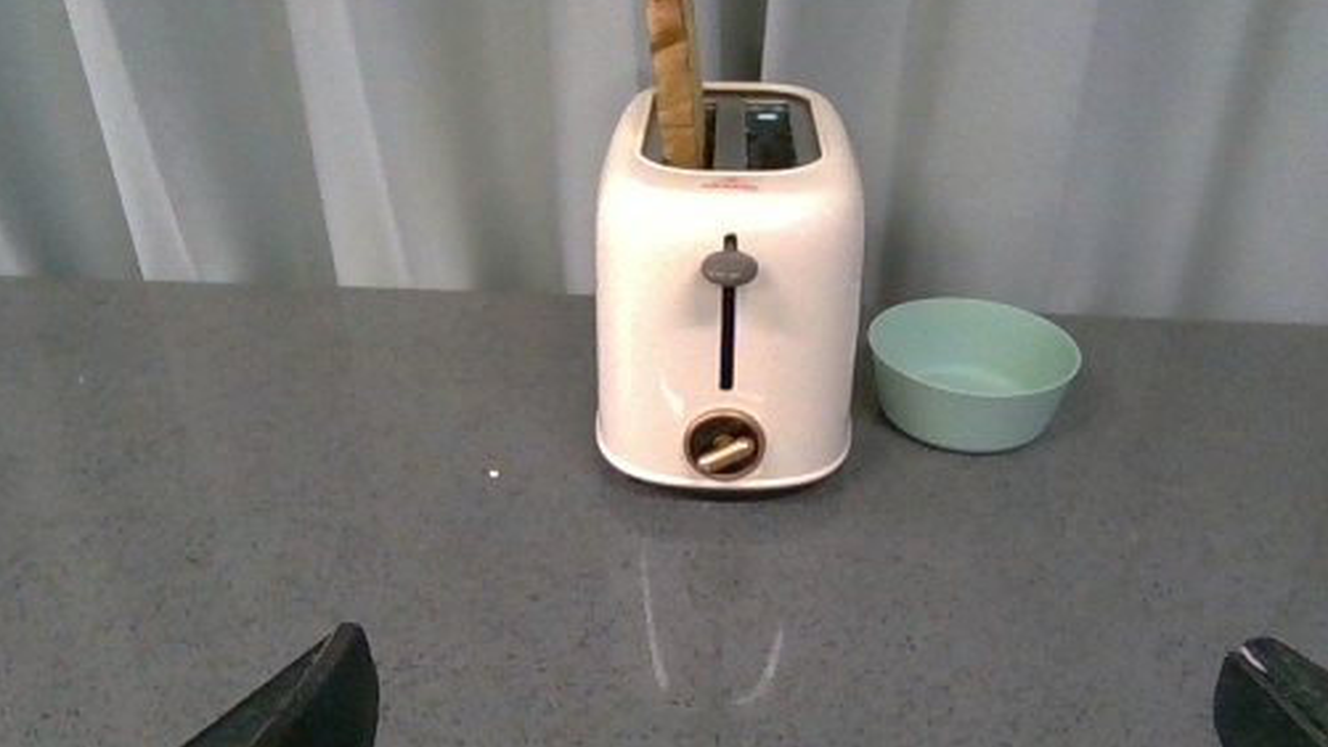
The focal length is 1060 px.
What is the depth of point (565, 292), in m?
0.792
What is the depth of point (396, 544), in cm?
52.0
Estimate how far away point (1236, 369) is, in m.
0.691
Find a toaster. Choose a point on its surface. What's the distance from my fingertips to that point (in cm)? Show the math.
Where the fingertips would meet: at (786, 669), depth ≈ 10.2 cm
Toaster: at (727, 266), depth ≈ 44.8 cm
Forward = object depth - fingertip depth = 44.8 - 10.2 = 34.6 cm
Right of the fingertips ≈ 0.5 cm
Down from the fingertips ≈ -9.8 cm
Total distance = √(forward² + right² + down²) = √(34.6² + 0.5² + (-9.8)²) = 36.0 cm
